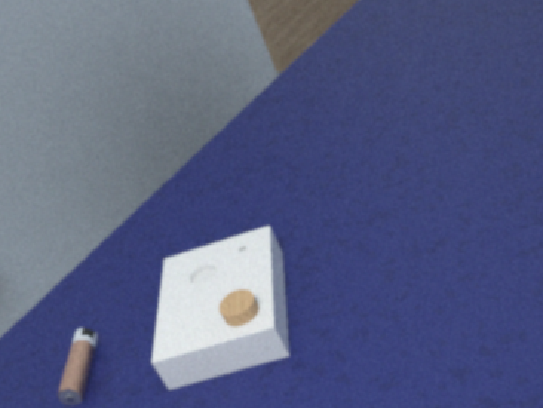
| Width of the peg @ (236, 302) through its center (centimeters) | 2 |
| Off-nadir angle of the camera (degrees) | 57 |
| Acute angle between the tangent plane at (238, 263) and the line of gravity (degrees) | 90 |
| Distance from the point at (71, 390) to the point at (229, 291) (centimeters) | 11 |
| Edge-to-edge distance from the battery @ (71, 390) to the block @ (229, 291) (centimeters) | 5 |
